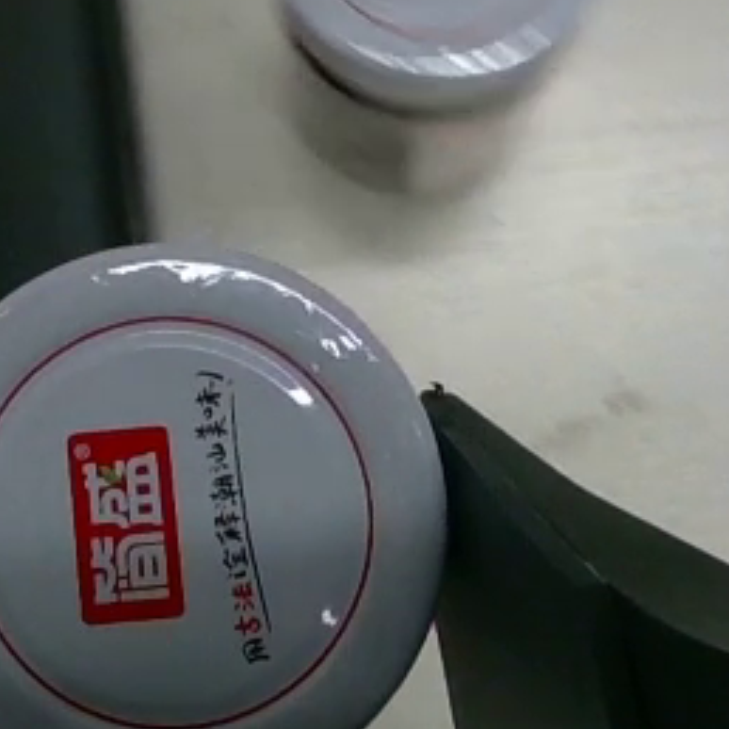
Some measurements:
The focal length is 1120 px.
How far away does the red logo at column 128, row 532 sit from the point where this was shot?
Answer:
About 11.4 cm
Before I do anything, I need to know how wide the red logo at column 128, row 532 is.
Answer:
About 1.1 cm
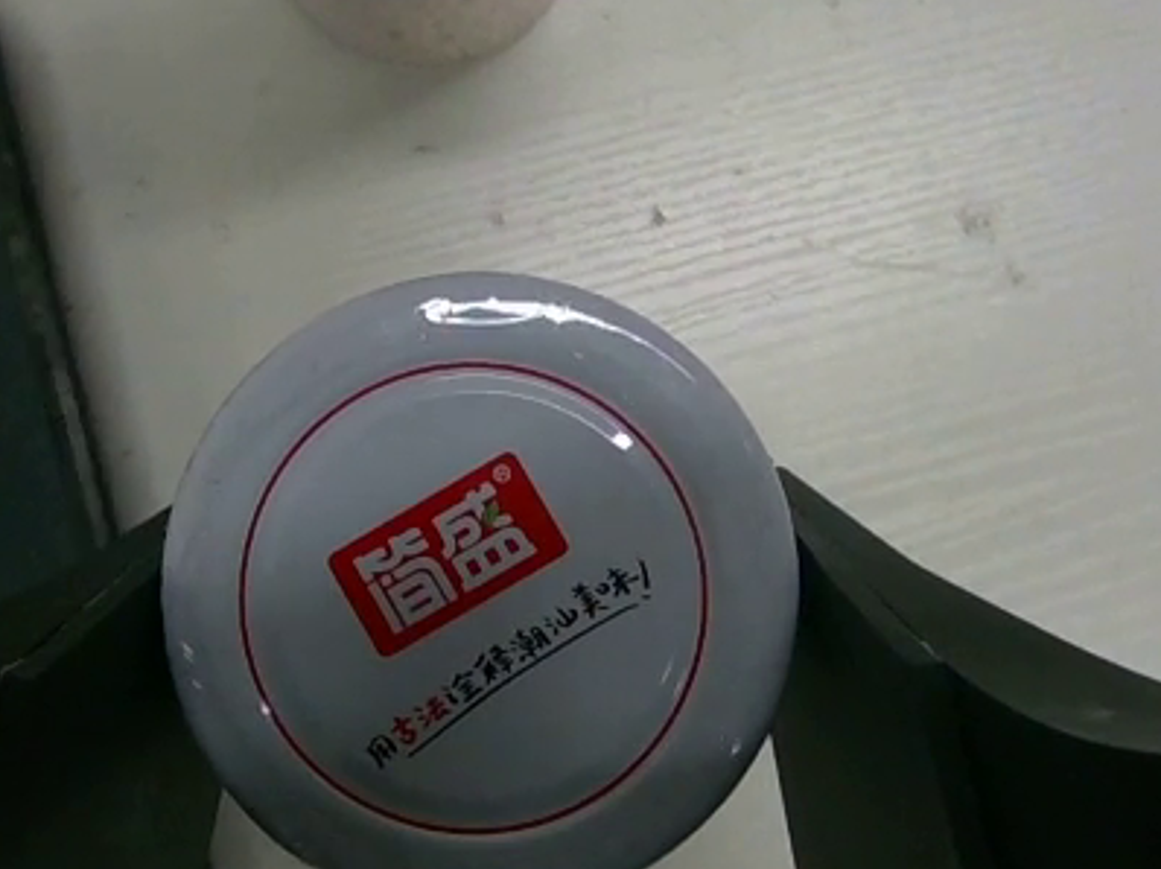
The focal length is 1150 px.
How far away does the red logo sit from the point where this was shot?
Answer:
About 10.3 cm
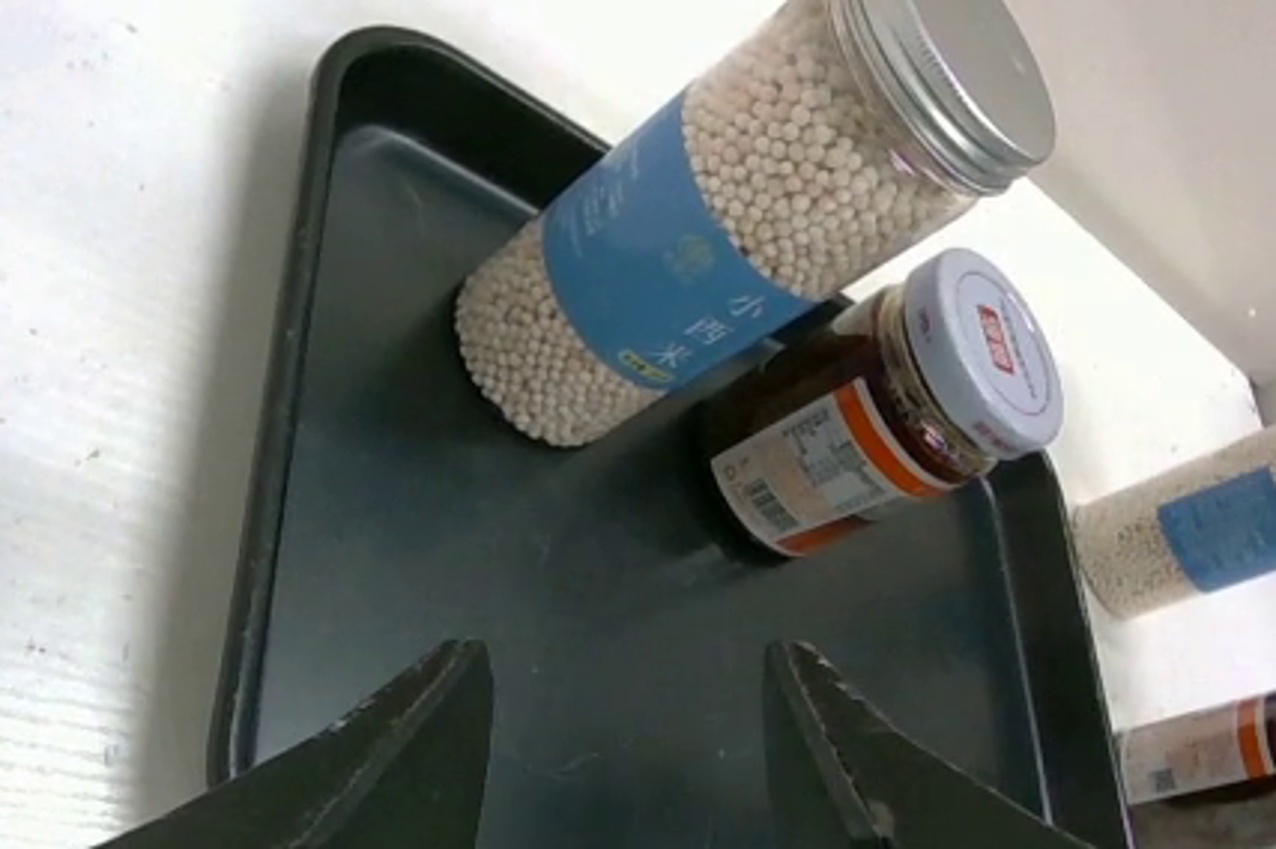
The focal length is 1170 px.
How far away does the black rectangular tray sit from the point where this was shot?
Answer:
About 28.3 cm
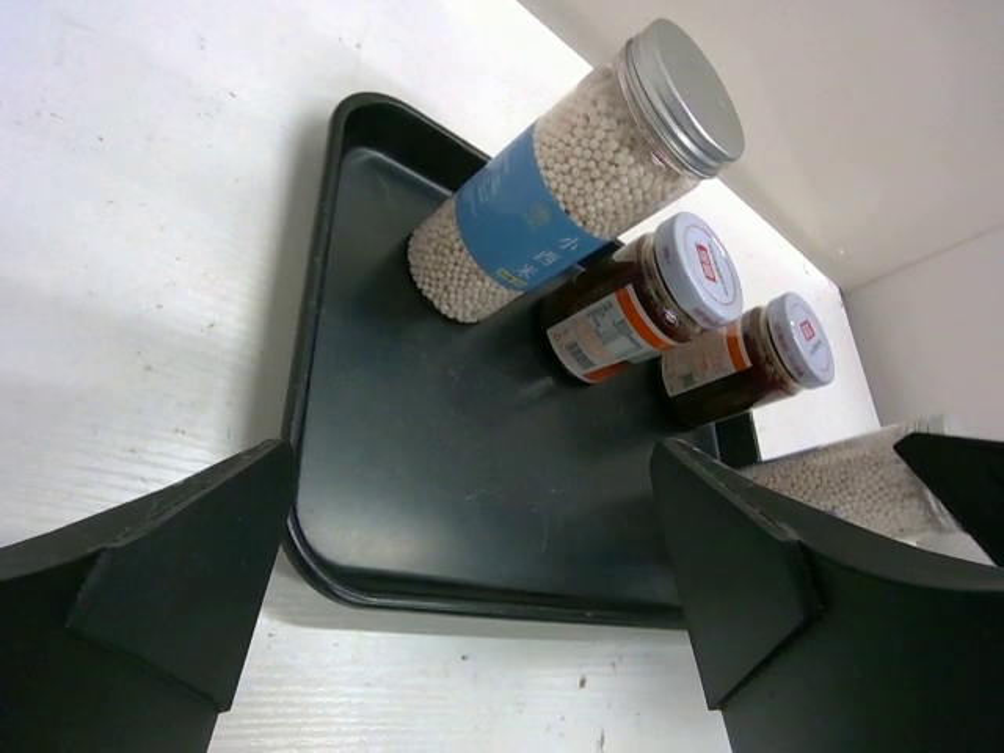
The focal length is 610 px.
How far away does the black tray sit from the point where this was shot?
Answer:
About 28.4 cm
